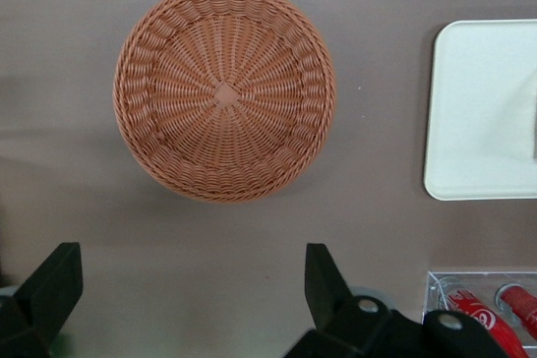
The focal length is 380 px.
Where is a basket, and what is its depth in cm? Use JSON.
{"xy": [225, 85], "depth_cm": 54.3}
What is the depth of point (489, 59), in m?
0.546
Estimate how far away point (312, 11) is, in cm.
53.7
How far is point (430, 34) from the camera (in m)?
0.543
